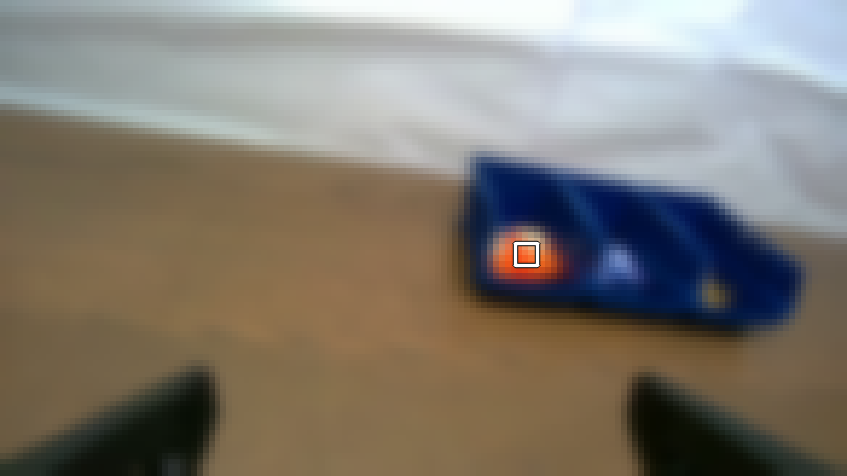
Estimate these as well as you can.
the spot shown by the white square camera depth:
0.403 metres
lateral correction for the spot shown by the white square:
right
